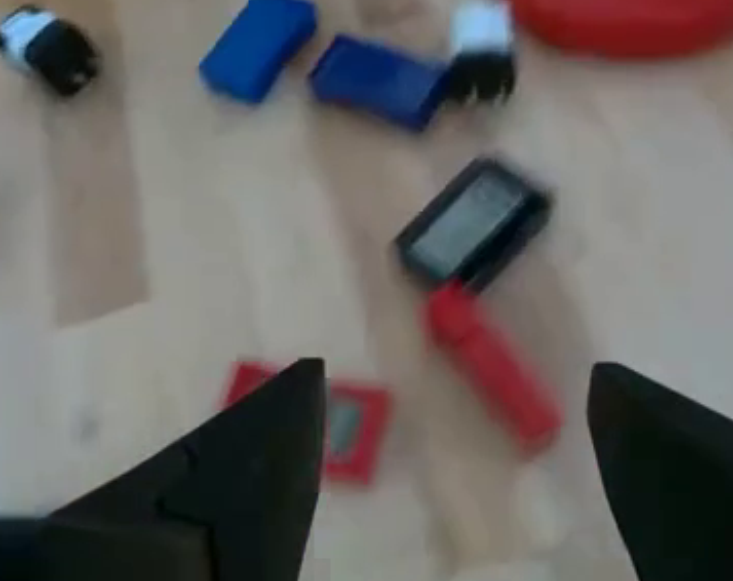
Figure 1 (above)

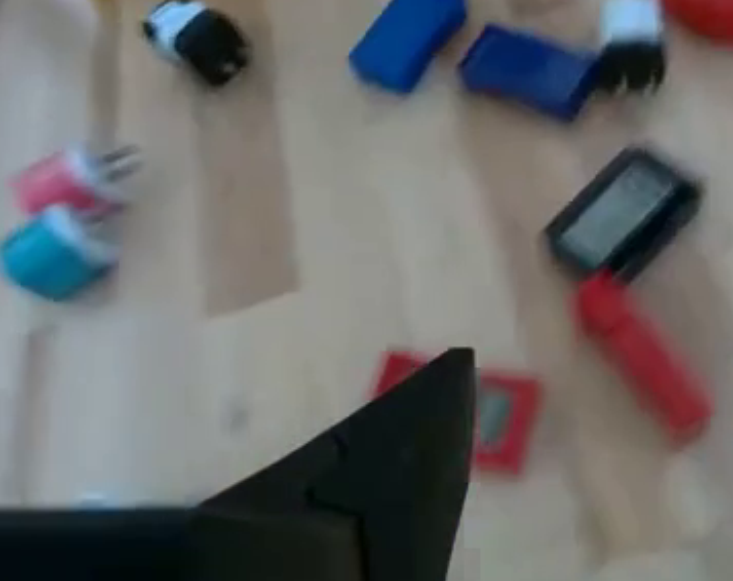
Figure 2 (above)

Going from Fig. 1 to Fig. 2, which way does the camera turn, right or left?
left
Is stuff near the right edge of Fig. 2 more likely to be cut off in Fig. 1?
no
